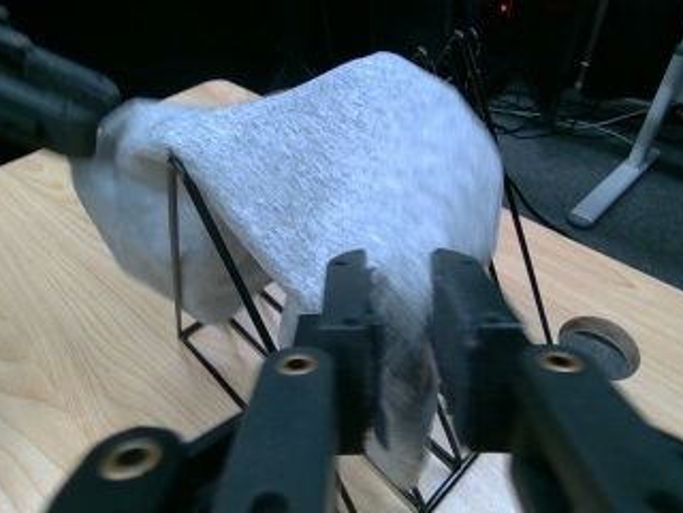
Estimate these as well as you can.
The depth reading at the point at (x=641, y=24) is 61 inches.
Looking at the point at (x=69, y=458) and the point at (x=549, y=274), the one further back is the point at (x=549, y=274).
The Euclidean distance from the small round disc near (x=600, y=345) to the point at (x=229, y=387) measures 10 inches.
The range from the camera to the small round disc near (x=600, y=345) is 12 inches.
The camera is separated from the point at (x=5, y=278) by 15 inches.
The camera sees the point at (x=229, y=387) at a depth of 11 inches.
